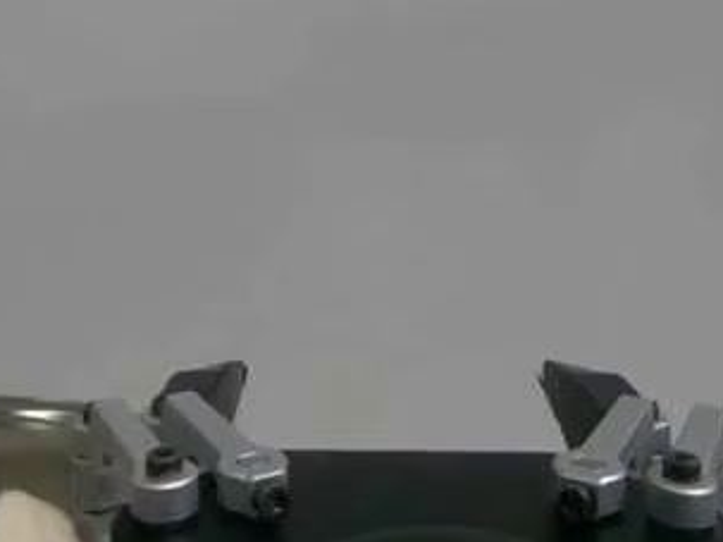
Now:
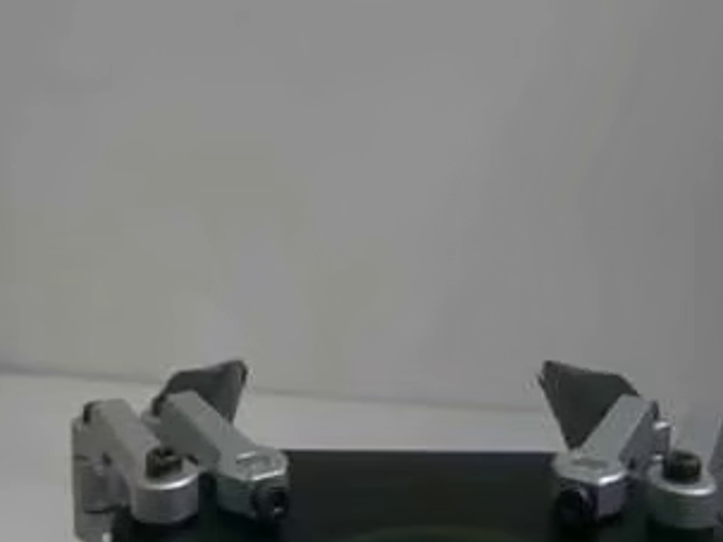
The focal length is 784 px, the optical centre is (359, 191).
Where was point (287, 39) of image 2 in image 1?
[649, 322]
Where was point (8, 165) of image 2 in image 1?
[328, 420]
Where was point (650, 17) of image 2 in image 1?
out of view
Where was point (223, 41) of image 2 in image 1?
[568, 317]
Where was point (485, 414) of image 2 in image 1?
out of view
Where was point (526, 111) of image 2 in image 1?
out of view
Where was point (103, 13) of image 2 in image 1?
[436, 272]
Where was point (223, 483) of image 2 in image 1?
on the gripper
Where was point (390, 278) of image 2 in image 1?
out of view
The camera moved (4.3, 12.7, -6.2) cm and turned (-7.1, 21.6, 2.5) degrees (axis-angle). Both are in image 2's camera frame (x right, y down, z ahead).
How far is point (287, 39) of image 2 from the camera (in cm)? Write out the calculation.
In image 1: (649, 322)
Lens distortion: small
Without the rotation = (649, 322) rotated by (7.1, -21.6, -2.5) degrees = (342, 212)
Shift in y = 212 - 39 = 173 px
Pixels from centre = 212 - 191 = 21 px
Depth = (focal length * move down - pixels from centre * move ahead) / shift = (784 * 12.7 - 21 * (-6.2)) / 173 = (9956.8 - (-130.2)) / 173 = 10087 / 173 = 58.3 cm
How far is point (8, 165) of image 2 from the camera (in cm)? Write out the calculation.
In image 1: (328, 420)
Lens distortion: small
Without the rotation = (328, 420) rotated by (7.1, -21.6, -2.5) degrees = (27, 340)
Shift in y = 340 - 165 = 175 px
Pixels from centre = 340 - 191 = 149 px
Depth = (focal length * move down - pixels from centre * move ahead) / shift = (784 * 12.7 - 149 * (-6.2)) / 175 = (9956.8 - (-923.8)) / 175 = 10880.6 / 175 = 62.2 cm
